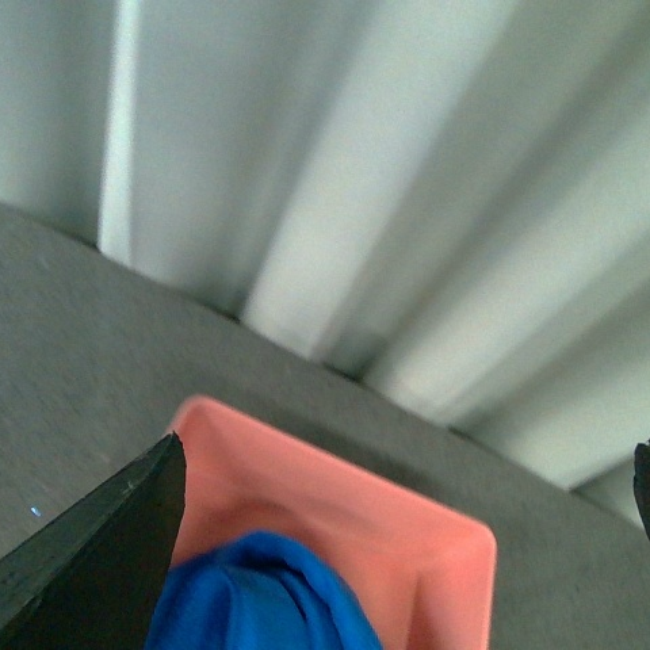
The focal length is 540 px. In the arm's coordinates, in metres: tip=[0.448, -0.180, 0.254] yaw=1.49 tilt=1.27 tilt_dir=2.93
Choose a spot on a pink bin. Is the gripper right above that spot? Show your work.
Pink bin: pixel (371, 522)
Where the gripper would land: below the image
Offset right in the image ≈ 0.136 m
Offset up in the image ≈ 0.122 m
Image right, in the arm's axes = (cos(yaw), sin(yaw)) = (cos(1.49), sin(1.49)) = (0.081, 0.997)
Image up, in the arm's axes = (-sin(yaw), cos(yaw)) = (-0.997, 0.081)
Move = offset right × image right + offset up × image up = 0.136 × (0.081, 0.997) + 0.122 × (-0.997, 0.081) = (-0.111, 0.145) m
Target = tip + move = (0.448, -0.180) + (-0.111, 0.145) = (0.337, -0.035) m
Distance to move = √((-0.111)² + 0.145²) = 0.183 m
Lined up (within 0.02 m)? 0.183 ≥ 0.02, so no
